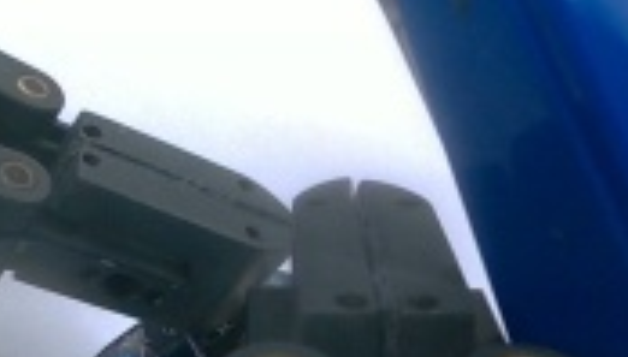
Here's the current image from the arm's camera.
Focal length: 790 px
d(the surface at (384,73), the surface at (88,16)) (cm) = 9.9
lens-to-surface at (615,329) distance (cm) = 6.9
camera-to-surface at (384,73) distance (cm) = 24.7
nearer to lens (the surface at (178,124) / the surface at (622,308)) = surface at (622,308)
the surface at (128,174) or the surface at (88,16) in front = surface at (128,174)
